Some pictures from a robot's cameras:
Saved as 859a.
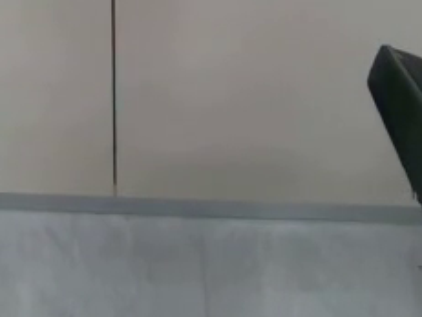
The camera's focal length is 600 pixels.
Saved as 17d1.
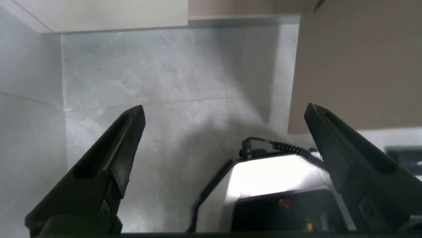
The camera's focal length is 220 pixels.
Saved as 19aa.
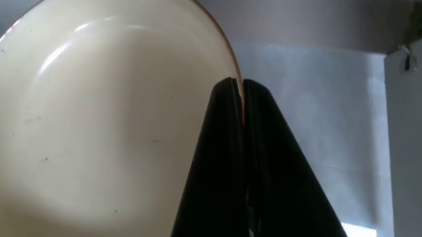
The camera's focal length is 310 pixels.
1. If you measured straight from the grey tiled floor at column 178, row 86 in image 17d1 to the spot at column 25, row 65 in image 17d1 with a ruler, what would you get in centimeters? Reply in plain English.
A straight line from the grey tiled floor at column 178, row 86 in image 17d1 to the spot at column 25, row 65 in image 17d1 would be 42.3 cm long.
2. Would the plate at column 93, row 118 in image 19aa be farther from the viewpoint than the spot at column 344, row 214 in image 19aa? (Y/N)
N
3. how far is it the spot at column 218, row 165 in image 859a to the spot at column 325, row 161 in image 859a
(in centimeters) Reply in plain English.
The spot at column 218, row 165 in image 859a and the spot at column 325, row 161 in image 859a are 11.7 cm apart.
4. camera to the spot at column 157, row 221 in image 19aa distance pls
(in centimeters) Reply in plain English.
Seen from the camera, the spot at column 157, row 221 in image 19aa lies at a depth of 16.5 cm.
